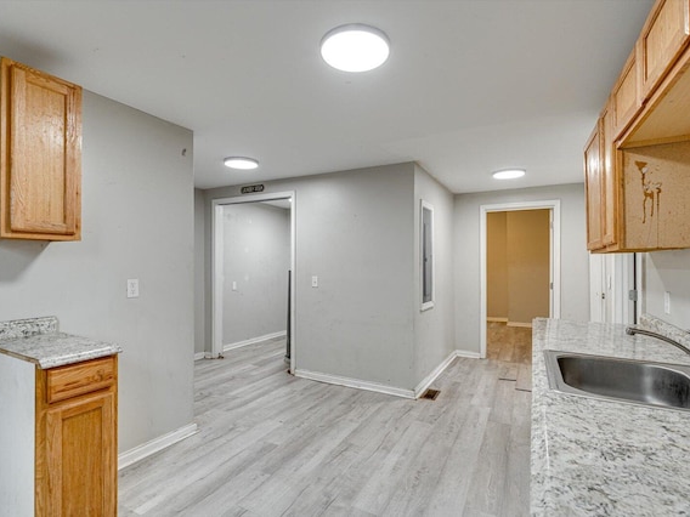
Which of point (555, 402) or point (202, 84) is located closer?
point (555, 402)

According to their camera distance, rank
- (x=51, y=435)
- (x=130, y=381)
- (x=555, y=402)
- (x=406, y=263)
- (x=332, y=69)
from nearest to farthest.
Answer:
(x=555, y=402)
(x=51, y=435)
(x=332, y=69)
(x=130, y=381)
(x=406, y=263)

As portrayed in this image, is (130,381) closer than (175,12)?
No

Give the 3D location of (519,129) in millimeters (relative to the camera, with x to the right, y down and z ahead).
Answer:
(1341, -996, 2912)

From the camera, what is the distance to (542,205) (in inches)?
195

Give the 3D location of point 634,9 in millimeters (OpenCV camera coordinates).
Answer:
(1173, -1011, 1536)

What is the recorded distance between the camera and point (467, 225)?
542cm

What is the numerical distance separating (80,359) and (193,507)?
1.03m

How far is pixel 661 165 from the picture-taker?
1791 millimetres

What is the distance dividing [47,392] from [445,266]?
14.3 feet

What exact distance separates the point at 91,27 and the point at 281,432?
2.76 metres

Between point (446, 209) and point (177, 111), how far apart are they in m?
3.58

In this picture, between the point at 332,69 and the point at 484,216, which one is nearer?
the point at 332,69

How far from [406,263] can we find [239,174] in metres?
2.19

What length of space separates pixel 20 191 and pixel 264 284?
4627 mm

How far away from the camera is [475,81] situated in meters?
2.16

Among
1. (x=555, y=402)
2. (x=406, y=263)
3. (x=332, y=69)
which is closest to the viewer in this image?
(x=555, y=402)

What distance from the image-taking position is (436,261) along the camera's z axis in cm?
458

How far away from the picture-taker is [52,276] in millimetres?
2066

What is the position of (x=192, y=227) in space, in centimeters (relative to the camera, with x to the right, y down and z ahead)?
(-119, -24, 293)

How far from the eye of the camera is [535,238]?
7637 mm

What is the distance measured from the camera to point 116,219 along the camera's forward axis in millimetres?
2388

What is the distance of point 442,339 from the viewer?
479cm
